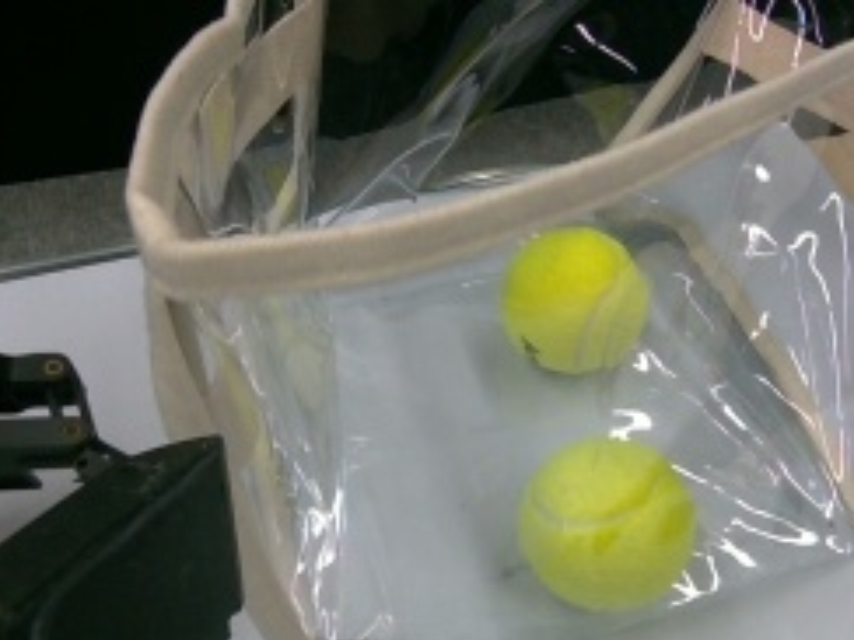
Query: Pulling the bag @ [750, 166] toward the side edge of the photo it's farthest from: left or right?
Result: left
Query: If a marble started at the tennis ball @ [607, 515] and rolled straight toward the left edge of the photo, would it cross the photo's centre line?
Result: yes
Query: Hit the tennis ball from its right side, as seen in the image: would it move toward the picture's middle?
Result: yes
